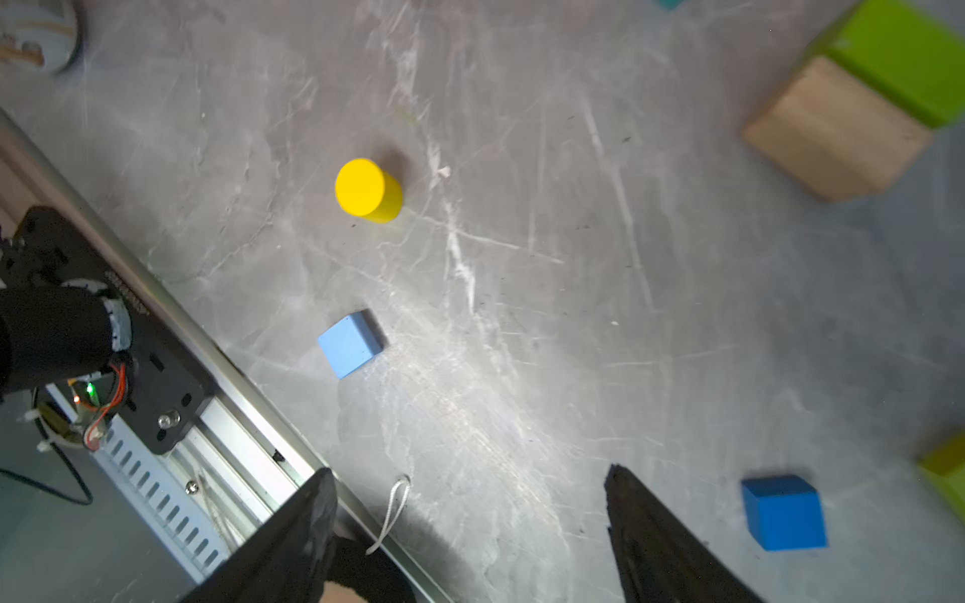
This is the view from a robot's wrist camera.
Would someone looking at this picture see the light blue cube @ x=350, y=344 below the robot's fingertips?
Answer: No.
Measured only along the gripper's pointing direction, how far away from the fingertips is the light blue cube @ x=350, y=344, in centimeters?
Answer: Around 11.7 cm forward.
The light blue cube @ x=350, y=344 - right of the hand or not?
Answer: no
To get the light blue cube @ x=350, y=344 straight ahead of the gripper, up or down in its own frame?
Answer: Shift down.
